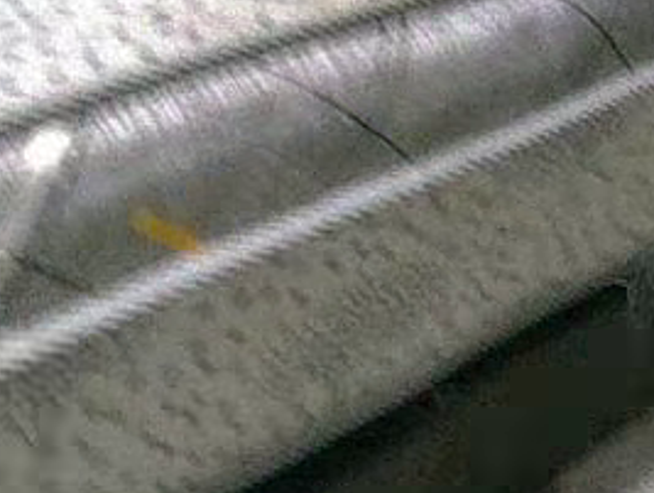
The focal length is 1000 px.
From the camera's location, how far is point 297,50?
367 millimetres

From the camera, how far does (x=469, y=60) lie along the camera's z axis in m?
0.405

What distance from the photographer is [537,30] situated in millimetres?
425

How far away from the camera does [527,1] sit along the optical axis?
424mm

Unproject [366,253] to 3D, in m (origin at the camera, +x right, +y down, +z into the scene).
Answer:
(0.015, 0.003, 0.401)

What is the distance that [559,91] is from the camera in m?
0.440

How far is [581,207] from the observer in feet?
1.654

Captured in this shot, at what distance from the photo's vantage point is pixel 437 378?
0.517 m

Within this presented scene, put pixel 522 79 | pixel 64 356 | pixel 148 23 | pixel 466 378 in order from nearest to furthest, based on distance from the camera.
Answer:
pixel 64 356 < pixel 148 23 < pixel 522 79 < pixel 466 378

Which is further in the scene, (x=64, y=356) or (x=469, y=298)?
(x=469, y=298)

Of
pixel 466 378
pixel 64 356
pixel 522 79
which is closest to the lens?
pixel 64 356

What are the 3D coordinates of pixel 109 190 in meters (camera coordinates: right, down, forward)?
(-0.071, -0.018, 0.320)

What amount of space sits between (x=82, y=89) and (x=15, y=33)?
4.8cm

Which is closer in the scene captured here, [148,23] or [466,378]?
[148,23]

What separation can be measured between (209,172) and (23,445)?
113 millimetres

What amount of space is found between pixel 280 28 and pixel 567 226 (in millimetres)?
204

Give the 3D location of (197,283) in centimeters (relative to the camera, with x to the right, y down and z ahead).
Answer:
(-4.5, 1.3, 34.6)

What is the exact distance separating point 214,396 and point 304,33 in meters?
0.145

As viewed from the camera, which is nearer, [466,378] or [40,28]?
[40,28]

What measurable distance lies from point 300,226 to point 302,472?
0.537 feet

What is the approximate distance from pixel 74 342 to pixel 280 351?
105 millimetres

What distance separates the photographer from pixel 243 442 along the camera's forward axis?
432mm

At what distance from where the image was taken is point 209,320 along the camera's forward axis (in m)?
0.362
